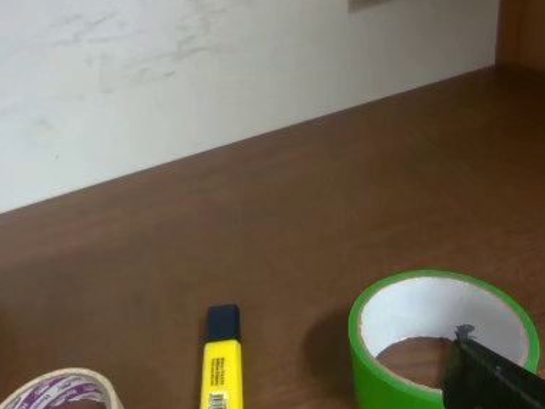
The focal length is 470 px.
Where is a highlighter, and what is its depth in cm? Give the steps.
Position in the image: (223, 365)
Edge pixels: (202, 376), (241, 376)
Size in pixels = 241 − 202 = 39 px
Physical size ≈ 2.4 cm
Distance = focal length × physical size ÷ size in pixels = 470 × 2.4 ÷ 39 = 28.9 cm
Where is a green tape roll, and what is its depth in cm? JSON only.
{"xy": [419, 303], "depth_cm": 27.9}
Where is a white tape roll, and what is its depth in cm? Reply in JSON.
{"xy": [69, 385], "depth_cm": 30.6}
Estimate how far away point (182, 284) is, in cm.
39.8
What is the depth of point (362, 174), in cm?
49.2
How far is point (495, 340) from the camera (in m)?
0.248
